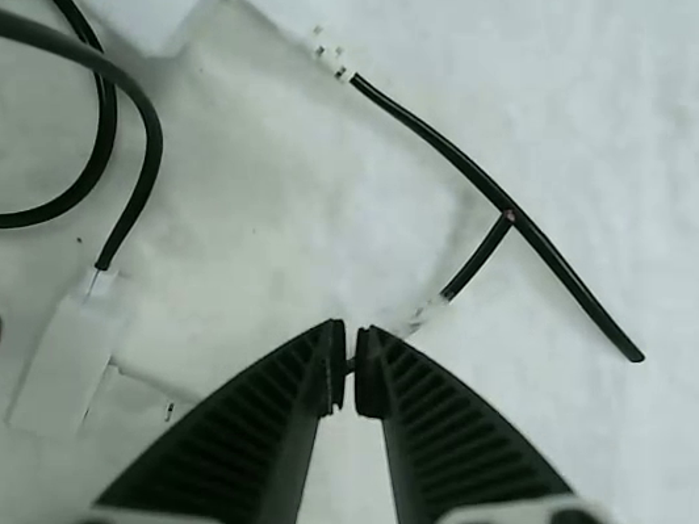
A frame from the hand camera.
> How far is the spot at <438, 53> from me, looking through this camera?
Depth: 16.8 centimeters.
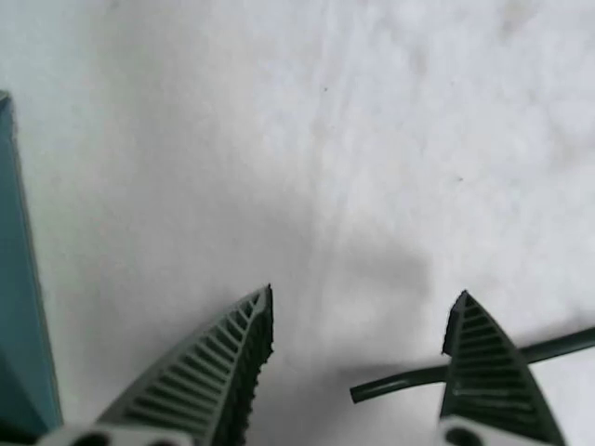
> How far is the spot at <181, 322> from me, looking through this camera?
Depth: 15.5 centimeters.
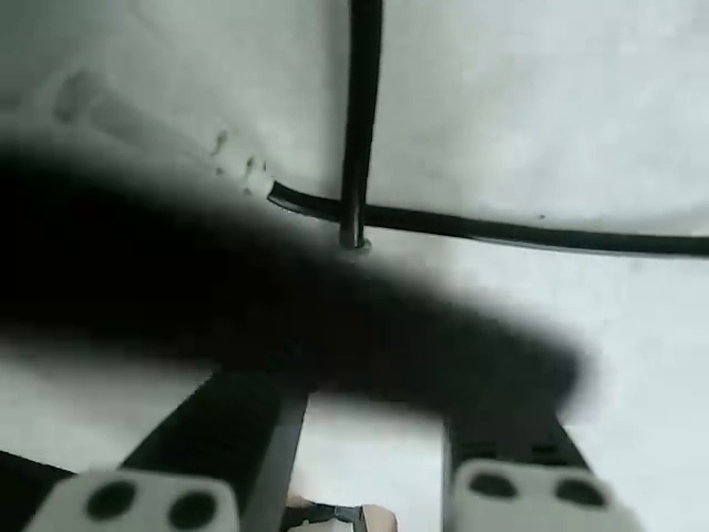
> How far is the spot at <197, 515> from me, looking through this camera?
Depth: 7.0 centimeters.
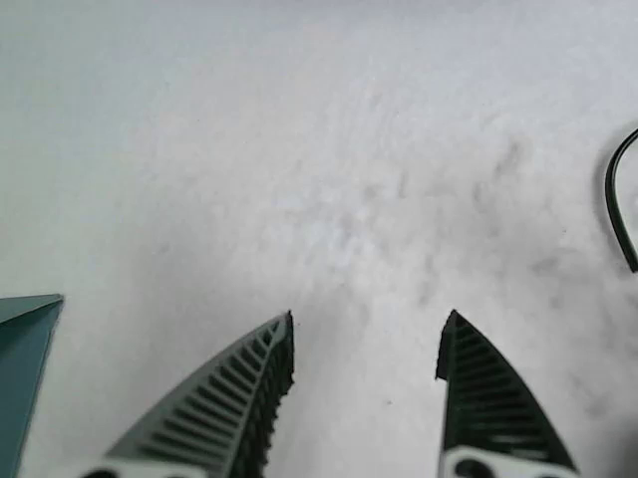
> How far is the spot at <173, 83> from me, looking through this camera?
Depth: 28.4 centimeters.
